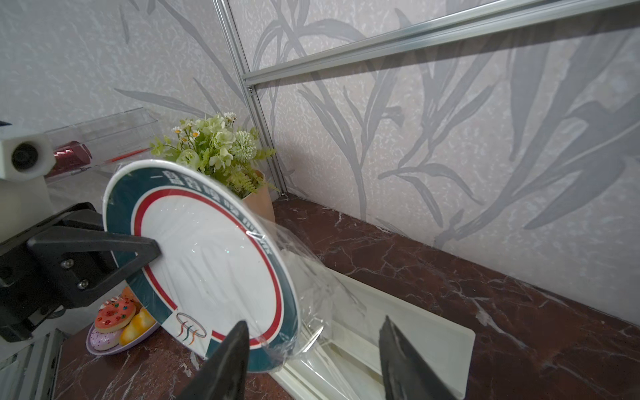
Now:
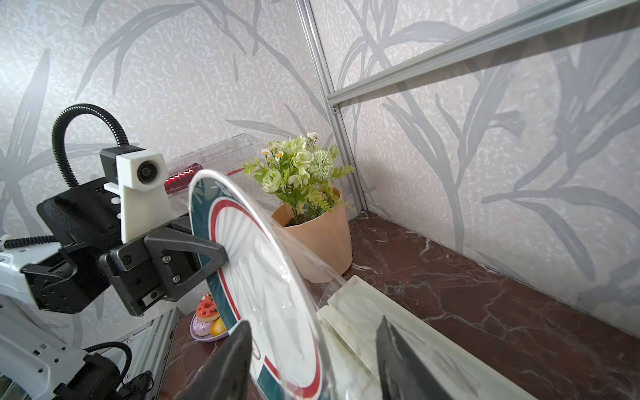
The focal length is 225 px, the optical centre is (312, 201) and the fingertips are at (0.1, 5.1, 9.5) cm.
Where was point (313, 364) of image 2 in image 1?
[273, 312]
